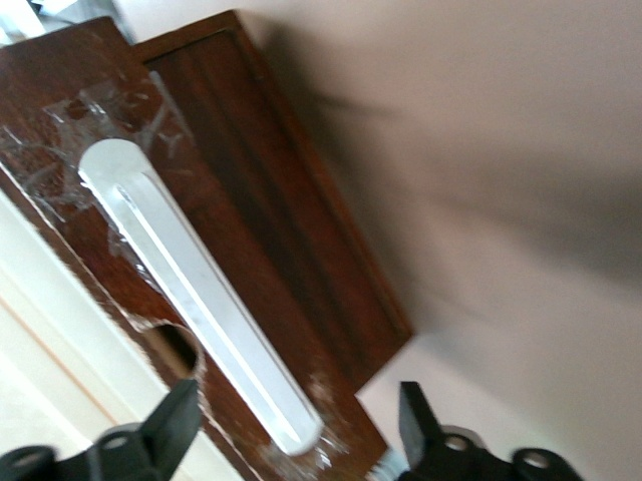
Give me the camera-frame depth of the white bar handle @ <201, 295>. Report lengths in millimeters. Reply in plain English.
Seen from the camera, the white bar handle @ <201, 295> lies at a depth of 210 mm.
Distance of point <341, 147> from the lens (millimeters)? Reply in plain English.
From where the picture was taken, point <341, 147> is about 325 mm away.
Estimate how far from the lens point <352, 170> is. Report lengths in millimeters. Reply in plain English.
The depth of point <352, 170> is 335 mm.
